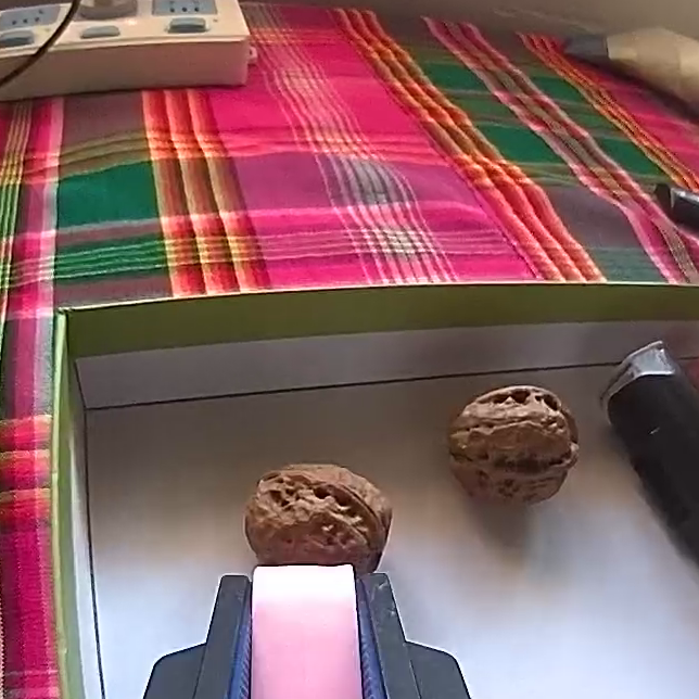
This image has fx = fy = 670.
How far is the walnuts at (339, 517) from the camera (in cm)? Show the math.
Real span ≈ 3.0 cm
Endpoints: (245, 511), (391, 521)
Span in pixels = sqrt((391 - 245)^2 + (521 - 511)^2) = 146 px
Depth = focal length * real span / span in pixels = 670 * 3.0 / 146 = 13.8 cm
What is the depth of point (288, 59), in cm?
32.1
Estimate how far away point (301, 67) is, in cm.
31.4
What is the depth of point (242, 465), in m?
0.161
